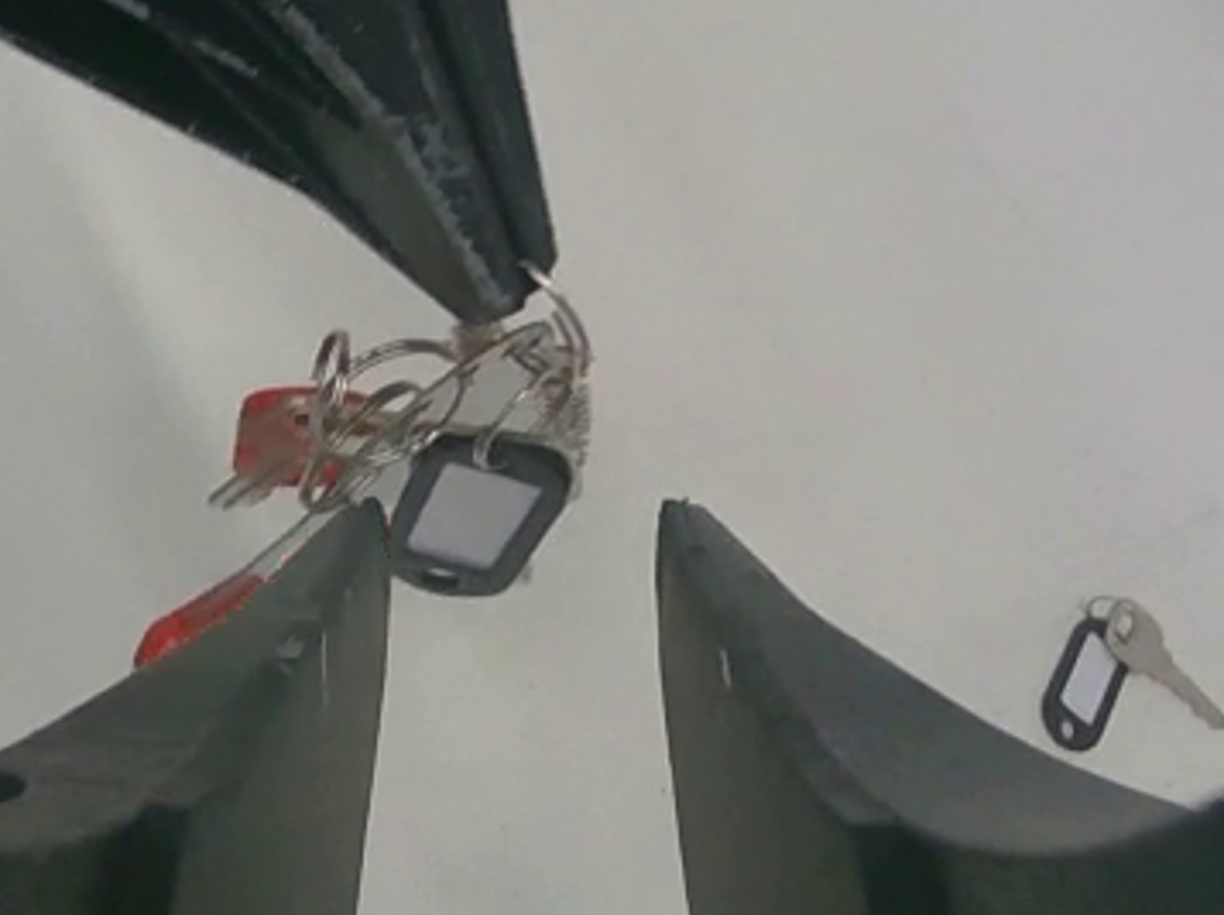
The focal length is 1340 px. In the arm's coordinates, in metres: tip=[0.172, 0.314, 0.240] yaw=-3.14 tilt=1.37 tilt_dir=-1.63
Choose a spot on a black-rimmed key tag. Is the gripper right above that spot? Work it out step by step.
Black-rimmed key tag: pixel (471, 519)
Spot straight below the gripper: (276, 841)
Offset right in the picture ≈ 0.004 m
Offset up in the picture ≈ 0.018 m
Picture right, in the arm's axes = (cos(yaw), sin(yaw)) = (cos(-3.14), sin(-3.14)) = (-1.000, -0.002)
Picture up, in the arm's axes = (-sin(yaw), cos(yaw)) = (0.002, -1.000)
Move = offset right × picture right + offset up × picture up = 0.004 × (-1.000, -0.002) + 0.018 × (0.002, -1.000) = (-0.004, -0.018) m
Goal = tip + move = (0.172, 0.314) + (-0.004, -0.018) = (0.168, 0.296) m
Distance to move = √((-0.004)² + (-0.018)²) = 0.018 m
Lined up (within 0.02 m)? 0.018 < 0.02, so yes
